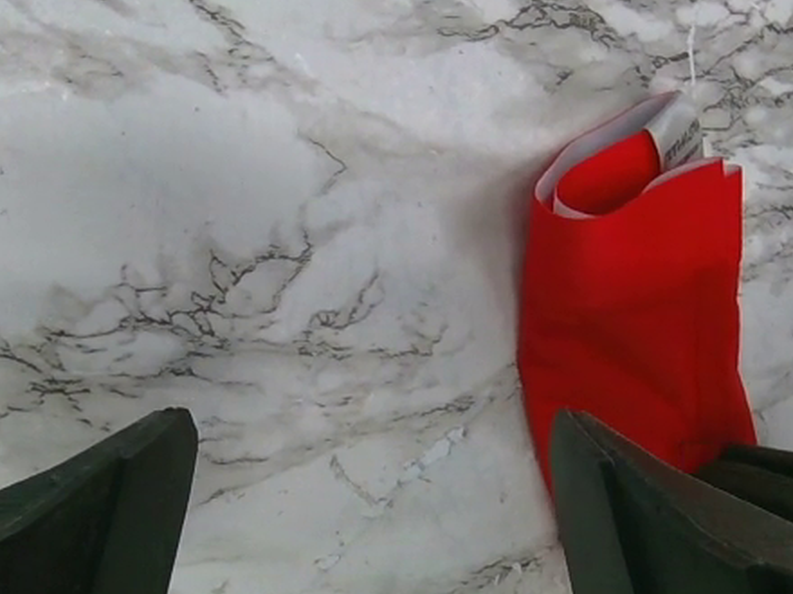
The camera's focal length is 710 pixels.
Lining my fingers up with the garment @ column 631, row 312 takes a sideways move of 8 cm to the right.
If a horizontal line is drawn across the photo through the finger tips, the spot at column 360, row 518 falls below it.
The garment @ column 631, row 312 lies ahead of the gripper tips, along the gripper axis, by 8 cm.
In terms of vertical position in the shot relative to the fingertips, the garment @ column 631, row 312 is further up.
